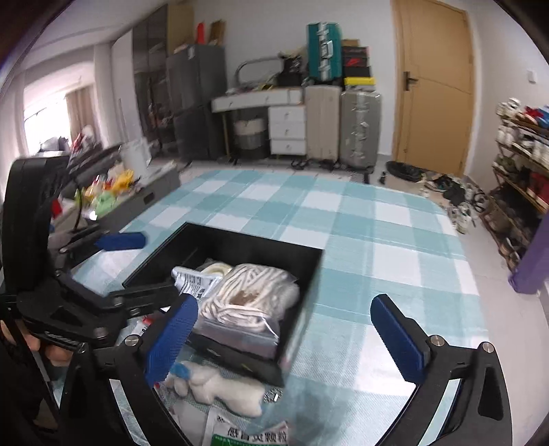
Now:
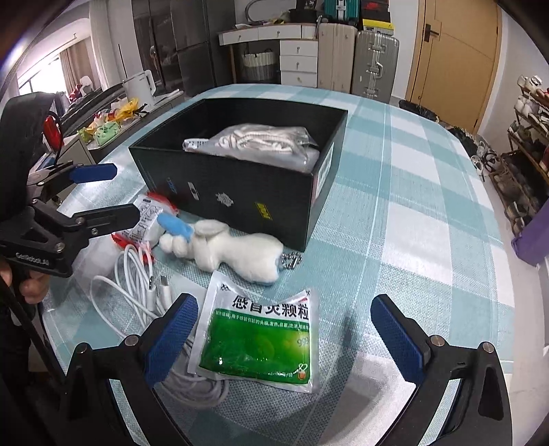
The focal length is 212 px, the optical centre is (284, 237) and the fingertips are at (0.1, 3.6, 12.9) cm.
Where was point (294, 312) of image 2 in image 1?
[274, 439]
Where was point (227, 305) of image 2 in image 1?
[223, 433]
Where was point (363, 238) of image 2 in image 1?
[337, 370]
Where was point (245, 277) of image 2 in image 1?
[235, 412]
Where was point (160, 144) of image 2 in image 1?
[150, 279]
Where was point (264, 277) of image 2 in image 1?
[250, 414]
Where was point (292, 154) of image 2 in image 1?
[264, 331]
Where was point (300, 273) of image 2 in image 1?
[280, 405]
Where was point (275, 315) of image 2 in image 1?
[259, 442]
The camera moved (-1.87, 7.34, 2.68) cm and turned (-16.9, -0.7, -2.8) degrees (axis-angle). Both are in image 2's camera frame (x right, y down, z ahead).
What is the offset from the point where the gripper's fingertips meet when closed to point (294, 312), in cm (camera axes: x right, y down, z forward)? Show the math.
Same point in image 1: (274, 439)
Lens distortion: too large to triangulate
Depth by eye ≈ 12.2 cm
Right of the camera ≈ 0.6 cm
Down from the camera ≈ 4.5 cm
From the fingertips = (right, down, depth) - fingertips = (0.6, 4.5, 12.2) - (0.1, 3.6, 12.9) = (0.5, 0.9, -0.7) cm
If I closed now, would that point be between the fingertips? yes
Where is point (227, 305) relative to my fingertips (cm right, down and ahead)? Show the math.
Same point in image 1: (223, 433)
Lens distortion: too large to triangulate
Depth by eye ≈ 11.9 cm
Right of the camera ≈ -3.5 cm
Down from the camera ≈ 4.1 cm
From the fingertips = (right, down, depth) - fingertips = (-3.5, 4.1, 11.9) - (0.1, 3.6, 12.9) = (-3.6, 0.5, -1.0) cm
If I closed now, would that point be between the fingertips? maybe
